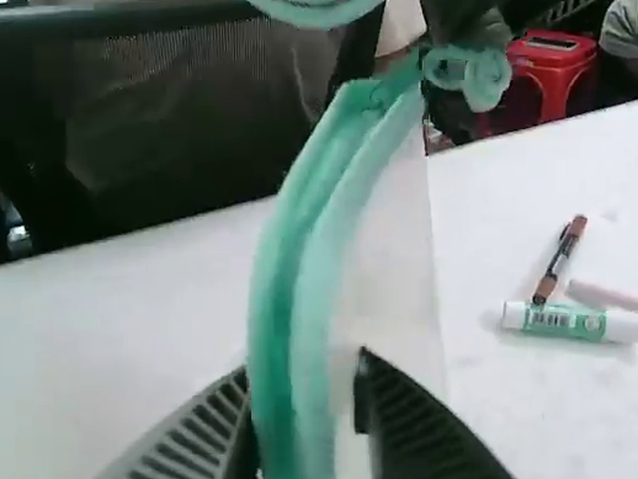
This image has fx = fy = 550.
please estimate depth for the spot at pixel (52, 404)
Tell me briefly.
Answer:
Close to 0.318 metres.
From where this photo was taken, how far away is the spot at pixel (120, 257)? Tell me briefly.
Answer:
Its depth is about 0.420 metres.
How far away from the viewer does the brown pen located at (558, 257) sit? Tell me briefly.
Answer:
Roughly 0.370 metres.
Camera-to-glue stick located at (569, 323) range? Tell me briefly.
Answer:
0.325 metres.
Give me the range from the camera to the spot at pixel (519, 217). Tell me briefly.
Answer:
Its depth is about 0.416 metres.
